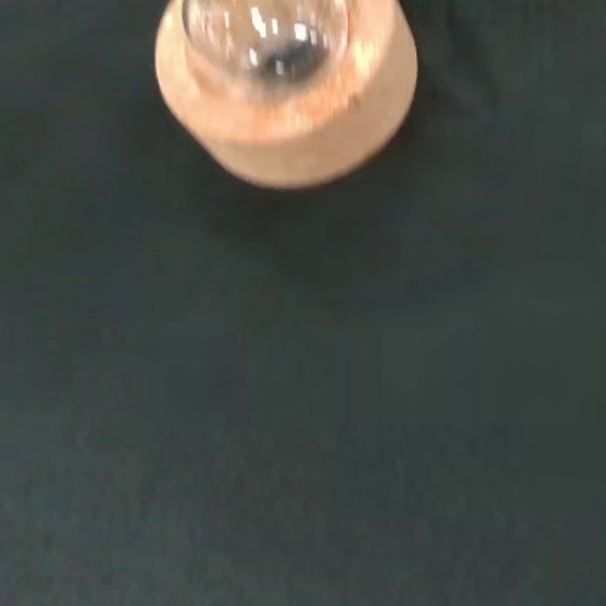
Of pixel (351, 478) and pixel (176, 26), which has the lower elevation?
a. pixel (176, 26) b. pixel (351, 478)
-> b
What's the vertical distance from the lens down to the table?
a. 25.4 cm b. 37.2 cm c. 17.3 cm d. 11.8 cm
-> a
